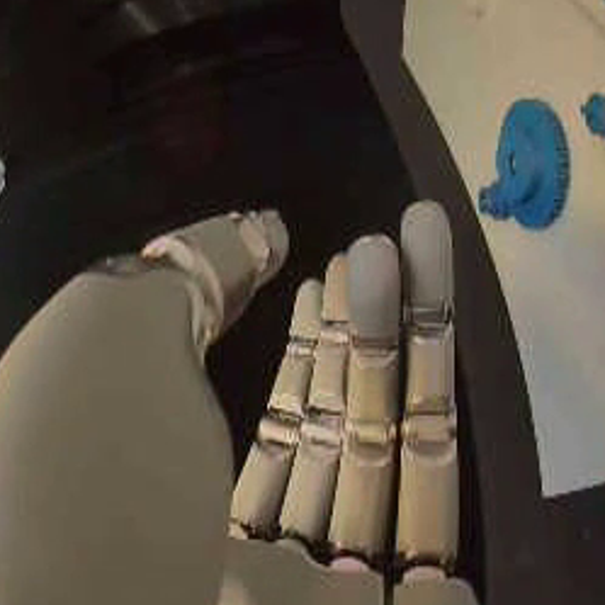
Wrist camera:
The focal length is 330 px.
Q1. The point at (x=168, y=125) is how far from the camera, in millimetres?
A1. 1096 millimetres

Q2. whats closer to the camera the point at (x=44, y=183) or the point at (x=76, y=236)
A2. the point at (x=76, y=236)

Q3. Estimate the distance that separates the point at (x=278, y=120) and the point at (x=166, y=112). Use millimetres.
A3. 454 millimetres

Q4. Estimate the camera's range to the point at (x=278, y=120). Use millimetres.
A4. 1038 millimetres

Q5. At what distance from the camera does the point at (x=215, y=23) appear, in millimetres?
A5. 1072 millimetres

Q6. Give me the depth of the point at (x=166, y=112). Use millimetres.
A6. 1128 millimetres

Q7. Roughly how far is the point at (x=76, y=236) from the point at (x=44, y=183) in the actual scene, in millimetres?
A7. 430 millimetres

Q8. Range to the point at (x=297, y=64), in millimetres?
A8. 1138 millimetres

